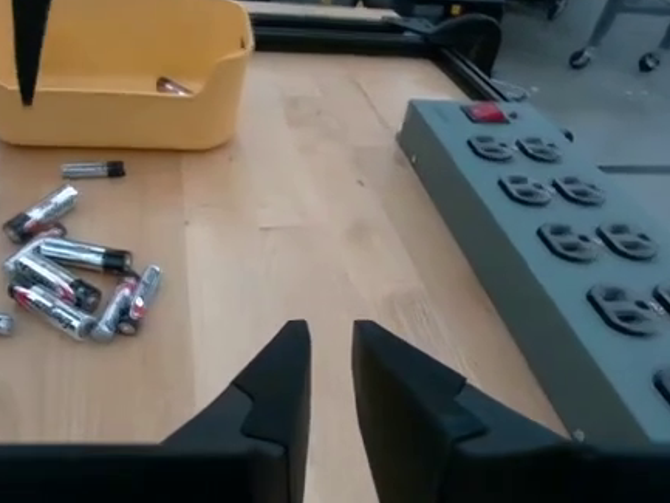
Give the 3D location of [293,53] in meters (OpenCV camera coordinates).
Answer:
(-0.048, -0.220, 0.556)

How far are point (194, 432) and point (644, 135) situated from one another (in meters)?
3.08

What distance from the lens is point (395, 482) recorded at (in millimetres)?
79

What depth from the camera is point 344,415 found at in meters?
0.23

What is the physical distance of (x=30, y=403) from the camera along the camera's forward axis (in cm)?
20.4

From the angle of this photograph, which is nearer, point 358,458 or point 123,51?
point 358,458

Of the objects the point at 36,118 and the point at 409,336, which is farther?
the point at 36,118

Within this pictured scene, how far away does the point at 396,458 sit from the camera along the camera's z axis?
0.256 feet

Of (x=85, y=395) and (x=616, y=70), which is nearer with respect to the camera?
(x=85, y=395)

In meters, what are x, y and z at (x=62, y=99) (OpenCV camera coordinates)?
(-0.180, -0.100, 0.314)

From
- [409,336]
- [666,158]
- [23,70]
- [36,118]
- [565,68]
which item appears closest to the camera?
[23,70]

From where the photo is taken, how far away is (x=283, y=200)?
34.8cm

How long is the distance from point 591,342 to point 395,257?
0.397 feet

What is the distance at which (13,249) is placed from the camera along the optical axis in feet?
0.88

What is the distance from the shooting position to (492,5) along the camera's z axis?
221.1 centimetres

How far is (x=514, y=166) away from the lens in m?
0.35

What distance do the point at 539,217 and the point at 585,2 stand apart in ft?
14.79

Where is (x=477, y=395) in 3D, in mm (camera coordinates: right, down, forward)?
(20, 21, 74)

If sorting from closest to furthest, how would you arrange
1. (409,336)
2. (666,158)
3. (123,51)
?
(409,336) → (123,51) → (666,158)

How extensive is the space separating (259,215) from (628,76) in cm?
364.3

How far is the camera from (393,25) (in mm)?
620

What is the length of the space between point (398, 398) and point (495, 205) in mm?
257

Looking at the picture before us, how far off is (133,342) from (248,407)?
0.19m
